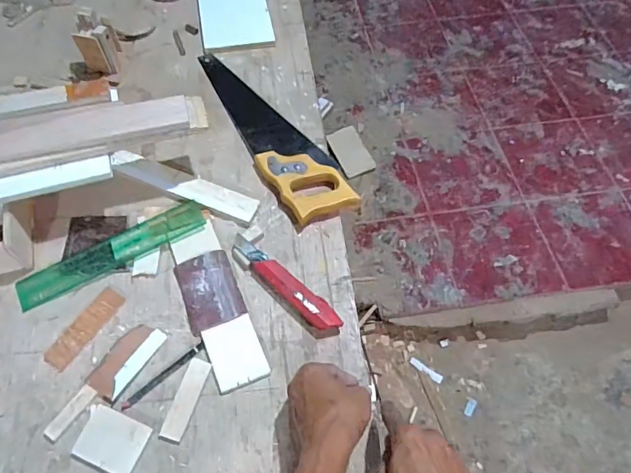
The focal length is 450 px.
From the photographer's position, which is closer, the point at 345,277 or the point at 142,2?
the point at 345,277

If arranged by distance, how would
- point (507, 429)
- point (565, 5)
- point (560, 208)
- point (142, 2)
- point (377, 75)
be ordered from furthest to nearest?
point (565, 5) → point (377, 75) → point (560, 208) → point (507, 429) → point (142, 2)

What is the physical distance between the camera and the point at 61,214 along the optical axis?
636 millimetres

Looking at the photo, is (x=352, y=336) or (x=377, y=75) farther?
(x=377, y=75)

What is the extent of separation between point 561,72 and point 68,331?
6.333ft

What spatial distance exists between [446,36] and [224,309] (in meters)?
1.73

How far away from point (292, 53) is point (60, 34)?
17.42 inches

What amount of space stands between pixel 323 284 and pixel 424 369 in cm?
77.1

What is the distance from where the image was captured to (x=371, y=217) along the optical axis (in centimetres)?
138.5

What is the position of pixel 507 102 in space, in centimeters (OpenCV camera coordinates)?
(69.7, -48.7, 167.6)

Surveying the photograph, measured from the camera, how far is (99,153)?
1.931 feet

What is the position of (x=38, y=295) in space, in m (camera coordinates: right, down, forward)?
(-0.357, 0.076, 0.569)

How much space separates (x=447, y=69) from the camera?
177.3 cm

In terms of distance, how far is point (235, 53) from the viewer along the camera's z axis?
32.90 inches

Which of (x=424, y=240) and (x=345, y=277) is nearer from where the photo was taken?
(x=345, y=277)

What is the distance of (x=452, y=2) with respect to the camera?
2.00 m

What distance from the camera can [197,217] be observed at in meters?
0.64

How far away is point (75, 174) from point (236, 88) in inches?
12.97

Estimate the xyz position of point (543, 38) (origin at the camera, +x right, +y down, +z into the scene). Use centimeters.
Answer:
(93.7, -81.4, 190.1)

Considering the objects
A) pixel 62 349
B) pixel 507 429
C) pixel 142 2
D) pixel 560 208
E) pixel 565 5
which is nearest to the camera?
pixel 62 349

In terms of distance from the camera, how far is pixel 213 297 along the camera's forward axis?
57.2 cm

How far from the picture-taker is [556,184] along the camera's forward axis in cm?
146.9

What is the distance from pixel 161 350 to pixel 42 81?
0.56 metres
